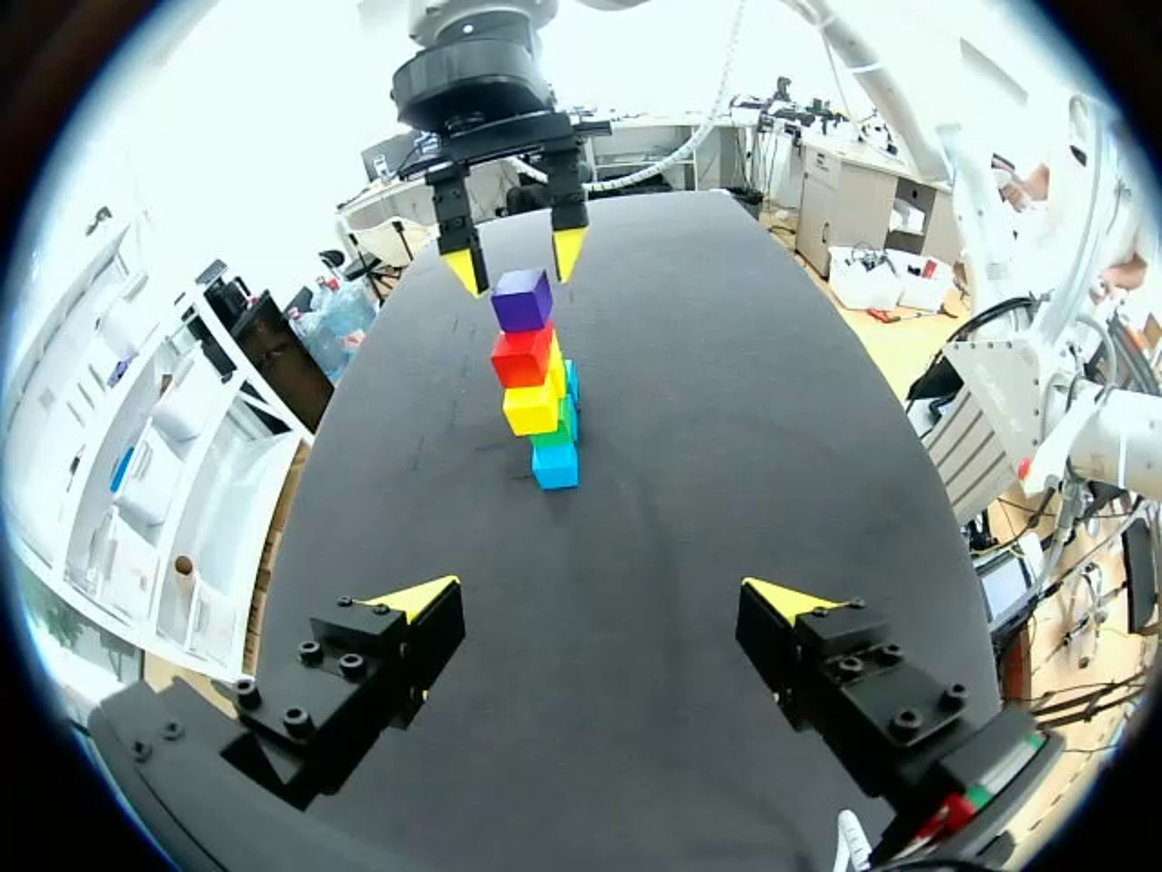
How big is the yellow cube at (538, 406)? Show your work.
Real size ~ 3.6 cm
Endpoints: (507, 417), (557, 400)
Apparent size = sqrt((557 - 507)**2 + (417 - 400)**2) = 53 px
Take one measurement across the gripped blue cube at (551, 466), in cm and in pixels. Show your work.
Real size ~ 3.4 cm
Endpoints: (532, 466), (578, 466)
Apparent size = 578 - 532 = 46 px
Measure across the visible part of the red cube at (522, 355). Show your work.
Real size ~ 3.5 cm
Endpoints: (522, 333), (522, 386)
Apparent size = 386 - 333 = 53 px
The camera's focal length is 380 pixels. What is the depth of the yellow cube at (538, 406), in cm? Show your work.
Depth = focal length * real size / apparent size = 380 * 3.6 / 53 = 25.8 cm
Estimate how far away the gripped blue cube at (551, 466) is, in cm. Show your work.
Depth = focal length * real size / apparent size = 380 * 3.4 / 46 = 28.1 cm
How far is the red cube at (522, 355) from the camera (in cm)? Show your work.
Depth = focal length * real size / apparent size = 380 * 3.5 / 53 = 25.1 cm
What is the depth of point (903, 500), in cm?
25.2
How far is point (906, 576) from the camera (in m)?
0.21
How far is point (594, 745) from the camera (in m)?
0.19
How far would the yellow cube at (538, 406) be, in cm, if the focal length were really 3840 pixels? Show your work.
Depth = focal length * real size / apparent size = 3840 * 3.6 / 53 = 260.8 cm
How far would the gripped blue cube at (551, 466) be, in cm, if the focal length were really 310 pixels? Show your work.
Depth = focal length * real size / apparent size = 310 * 3.4 / 46 = 22.9 cm
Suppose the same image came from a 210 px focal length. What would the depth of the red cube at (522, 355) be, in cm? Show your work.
Depth = focal length * real size / apparent size = 210 * 3.5 / 53 = 13.9 cm
